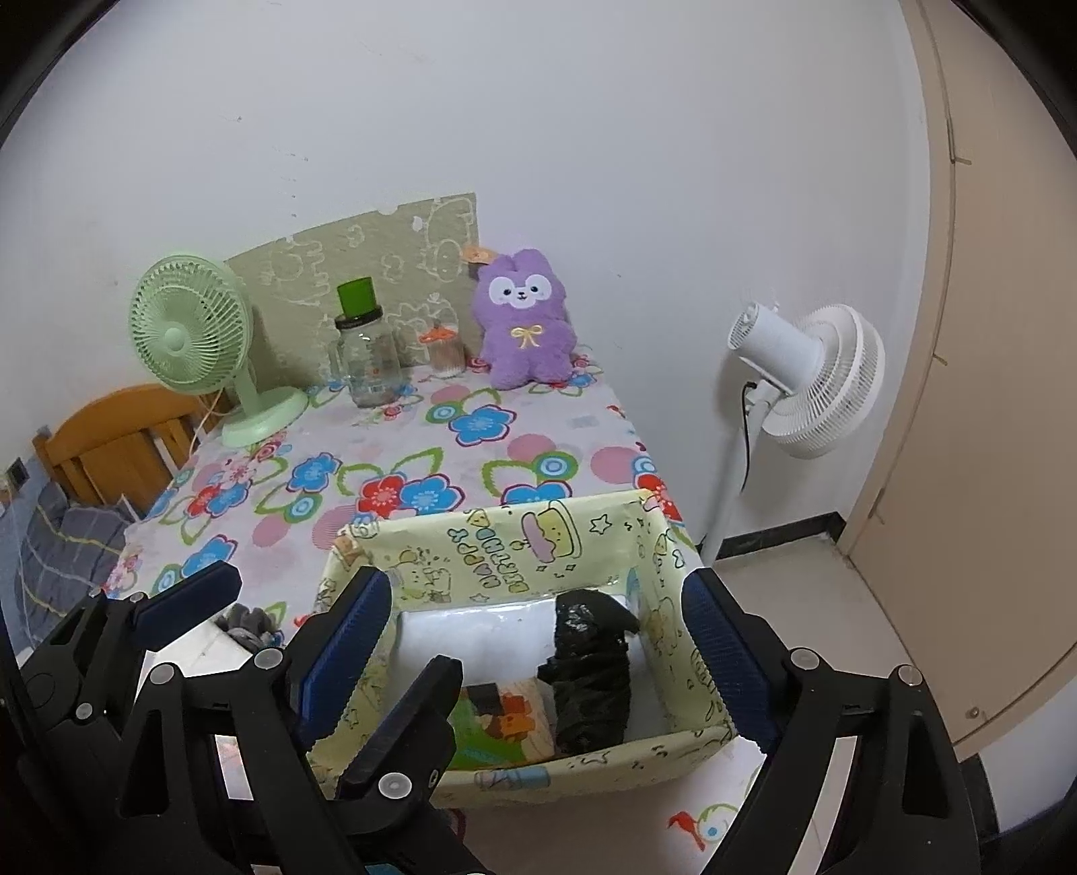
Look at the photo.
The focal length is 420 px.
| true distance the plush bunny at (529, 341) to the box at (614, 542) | 37.2 centimeters |
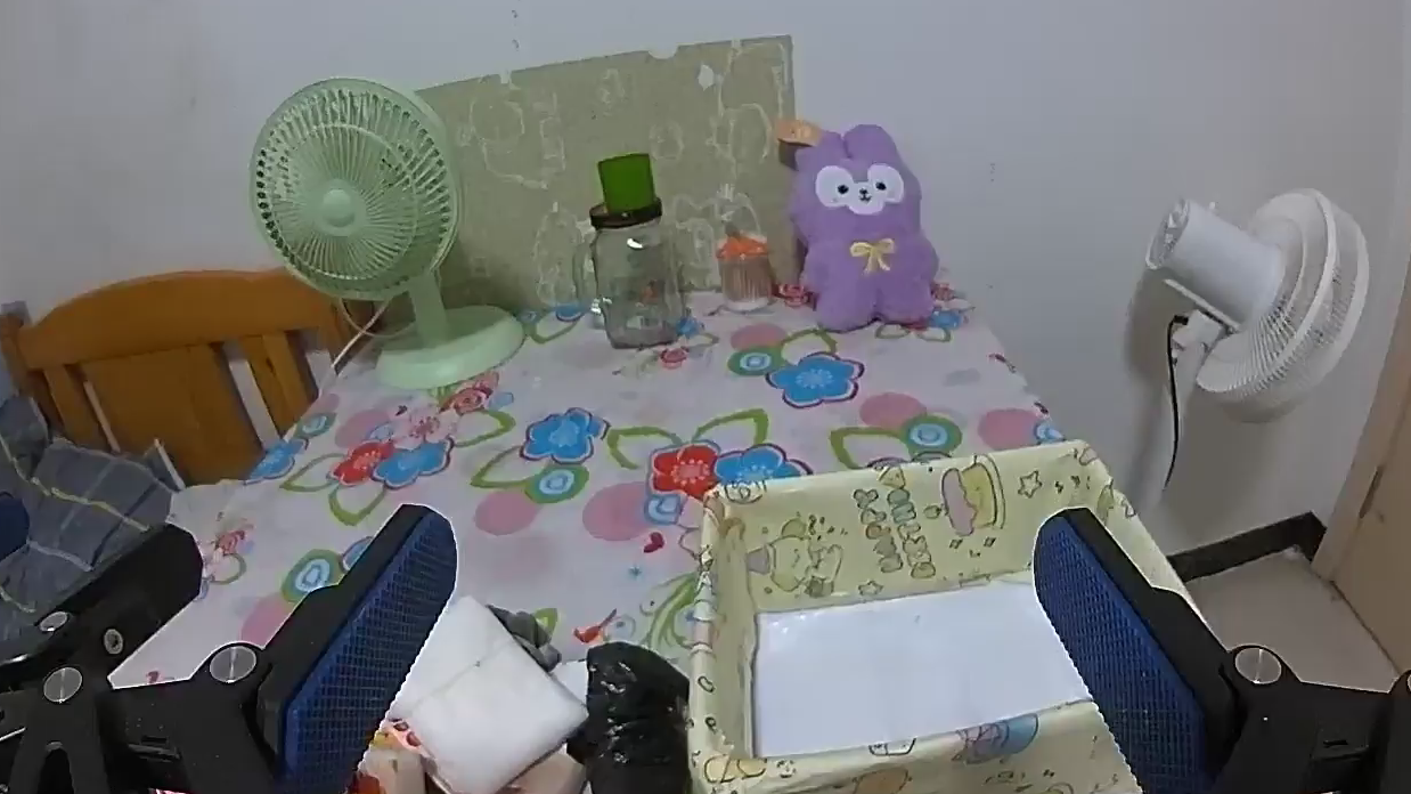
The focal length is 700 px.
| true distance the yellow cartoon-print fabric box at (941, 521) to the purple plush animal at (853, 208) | 40.9 centimeters |
